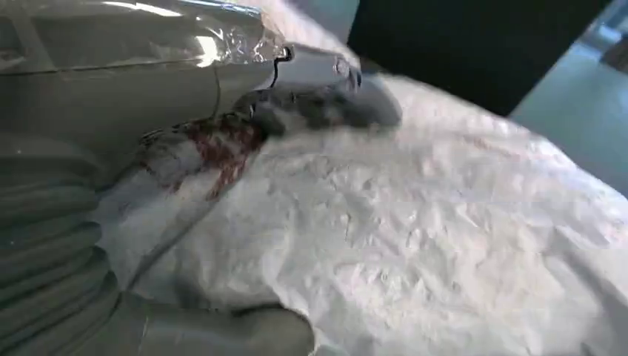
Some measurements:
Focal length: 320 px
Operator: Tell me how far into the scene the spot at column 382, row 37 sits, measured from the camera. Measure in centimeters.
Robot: ~27.1 centimeters
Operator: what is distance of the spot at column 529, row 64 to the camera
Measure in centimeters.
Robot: ~22.0 centimeters
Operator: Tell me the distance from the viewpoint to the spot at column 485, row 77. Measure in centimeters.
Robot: ~24.2 centimeters
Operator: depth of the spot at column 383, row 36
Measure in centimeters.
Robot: ~26.9 centimeters
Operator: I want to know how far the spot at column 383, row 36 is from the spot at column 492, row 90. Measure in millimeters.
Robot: ~98 millimeters
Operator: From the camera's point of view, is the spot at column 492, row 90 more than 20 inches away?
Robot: nope
